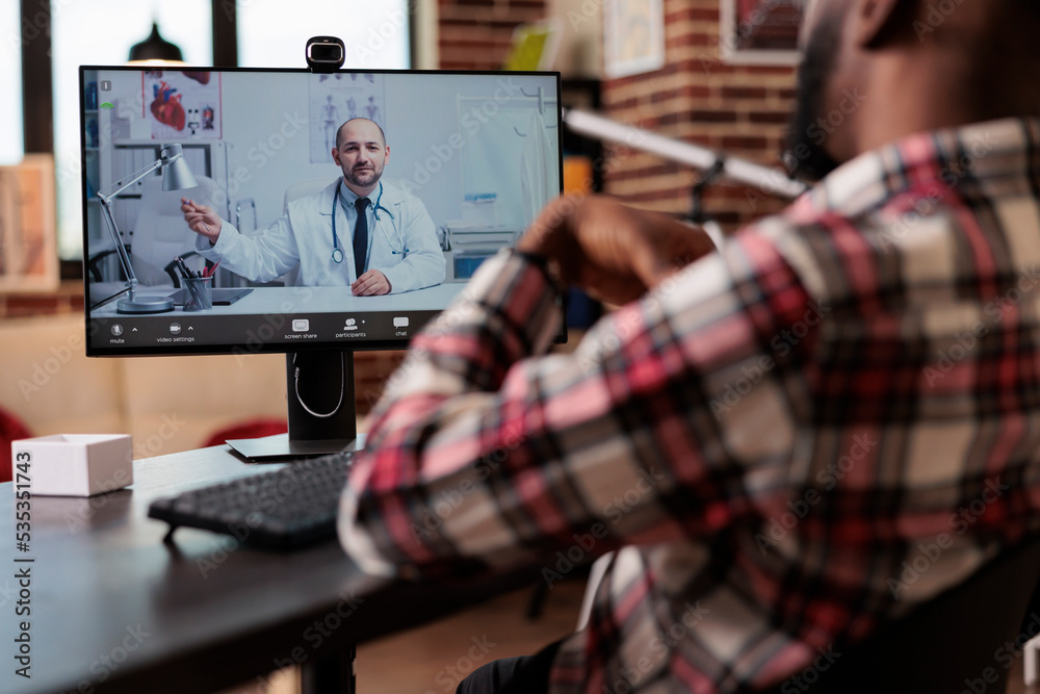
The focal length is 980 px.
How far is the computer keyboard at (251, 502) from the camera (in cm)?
77.1
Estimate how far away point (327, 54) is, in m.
1.292
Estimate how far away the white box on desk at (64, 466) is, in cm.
99.0
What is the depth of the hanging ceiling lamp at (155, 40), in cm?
329.9
